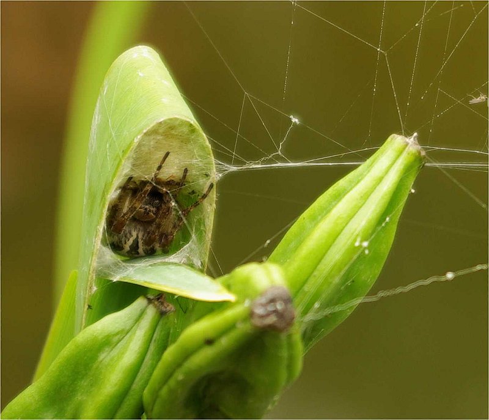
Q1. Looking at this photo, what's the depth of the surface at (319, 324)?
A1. Around 7.9 cm

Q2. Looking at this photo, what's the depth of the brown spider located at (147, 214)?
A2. Around 9.4 cm

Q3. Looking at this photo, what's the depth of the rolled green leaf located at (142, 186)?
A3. Around 9.3 cm

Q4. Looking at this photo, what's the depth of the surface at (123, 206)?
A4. Around 9.1 cm

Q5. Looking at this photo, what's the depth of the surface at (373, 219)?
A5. Around 7.5 cm

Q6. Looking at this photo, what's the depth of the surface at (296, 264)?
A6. Around 7.3 cm

